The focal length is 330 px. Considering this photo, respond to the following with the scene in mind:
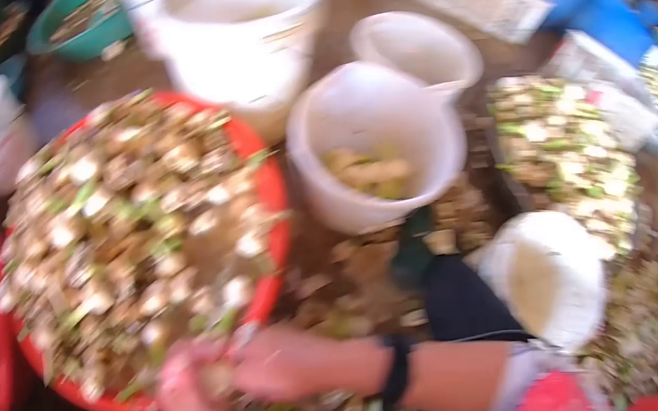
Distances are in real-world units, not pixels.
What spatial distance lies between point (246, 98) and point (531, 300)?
759 mm

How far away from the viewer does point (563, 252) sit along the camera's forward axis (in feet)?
1.90

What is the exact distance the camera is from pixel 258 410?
1.696 ft

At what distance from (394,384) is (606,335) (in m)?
0.91

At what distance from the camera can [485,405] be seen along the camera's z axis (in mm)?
215

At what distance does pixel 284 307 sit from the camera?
0.61m

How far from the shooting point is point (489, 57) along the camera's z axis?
1.30 meters

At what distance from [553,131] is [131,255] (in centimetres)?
96.7

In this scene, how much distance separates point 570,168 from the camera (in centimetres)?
64.6

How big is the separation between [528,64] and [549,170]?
35.84 inches

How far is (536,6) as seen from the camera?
1.04m

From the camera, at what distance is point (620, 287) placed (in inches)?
28.77

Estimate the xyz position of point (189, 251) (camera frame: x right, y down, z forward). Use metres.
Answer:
(-0.218, 0.068, 0.479)

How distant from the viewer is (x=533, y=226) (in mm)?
594

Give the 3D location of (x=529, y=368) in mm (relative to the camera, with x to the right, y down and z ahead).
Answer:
(169, 135, 213)

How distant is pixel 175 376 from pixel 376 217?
420 millimetres

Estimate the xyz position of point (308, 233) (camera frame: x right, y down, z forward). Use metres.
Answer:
(-0.043, 0.057, 0.681)
